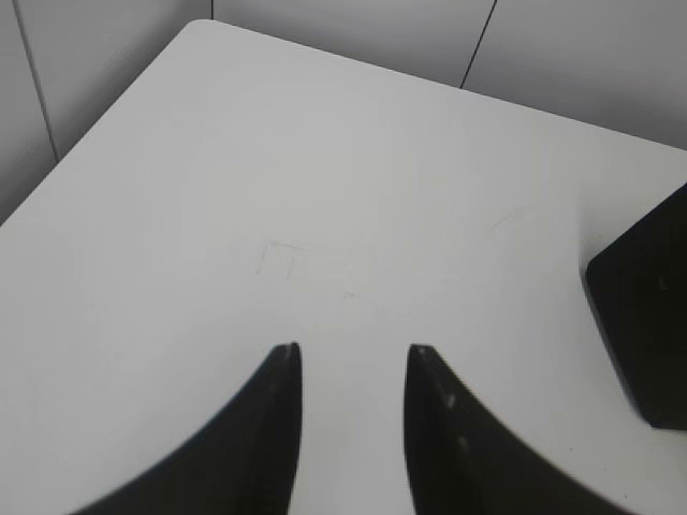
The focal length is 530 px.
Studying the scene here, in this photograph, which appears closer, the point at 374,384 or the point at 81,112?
the point at 374,384

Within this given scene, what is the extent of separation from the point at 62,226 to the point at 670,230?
500mm

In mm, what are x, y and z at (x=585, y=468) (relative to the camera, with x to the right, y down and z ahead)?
(170, 161, 380)

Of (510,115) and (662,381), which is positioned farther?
(510,115)

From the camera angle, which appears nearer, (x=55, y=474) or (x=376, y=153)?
(x=55, y=474)

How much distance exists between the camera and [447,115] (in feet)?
2.228

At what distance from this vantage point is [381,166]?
58.6cm

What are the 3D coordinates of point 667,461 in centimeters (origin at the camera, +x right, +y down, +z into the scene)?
(23.6, 16.2, 39.1)

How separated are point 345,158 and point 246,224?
15.2 cm

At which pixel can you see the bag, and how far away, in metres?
[644, 312], 0.432 metres

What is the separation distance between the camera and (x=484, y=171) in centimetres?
60.9

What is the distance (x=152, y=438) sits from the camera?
1.154 feet

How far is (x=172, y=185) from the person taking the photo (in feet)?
1.684

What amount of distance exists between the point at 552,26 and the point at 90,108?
0.574 m

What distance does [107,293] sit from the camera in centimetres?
42.1

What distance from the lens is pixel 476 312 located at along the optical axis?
46.3cm

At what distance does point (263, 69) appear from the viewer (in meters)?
0.688

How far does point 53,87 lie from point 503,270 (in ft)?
1.520
